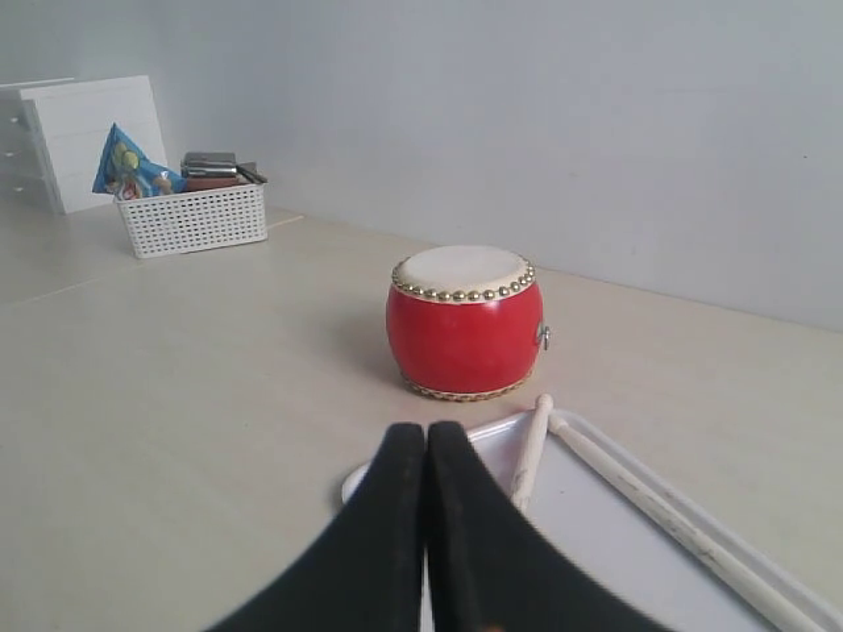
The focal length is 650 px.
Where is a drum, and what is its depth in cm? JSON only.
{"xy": [466, 329], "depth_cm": 51.7}
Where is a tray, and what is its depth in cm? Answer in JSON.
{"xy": [577, 512], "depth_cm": 41.8}
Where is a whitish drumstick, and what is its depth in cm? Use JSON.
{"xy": [721, 562], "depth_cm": 36.9}
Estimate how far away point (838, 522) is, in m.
0.404
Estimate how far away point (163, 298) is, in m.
0.831
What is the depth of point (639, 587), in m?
0.364
